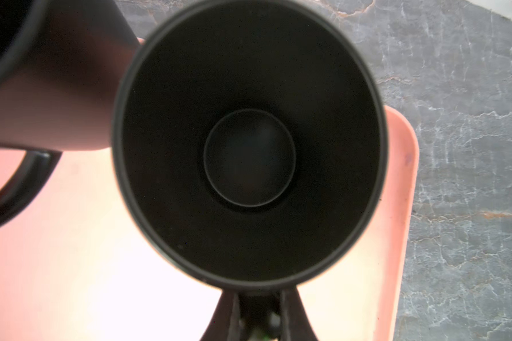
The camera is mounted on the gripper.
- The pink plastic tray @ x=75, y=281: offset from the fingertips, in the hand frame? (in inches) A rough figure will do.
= left 5, down 2 and forward 1
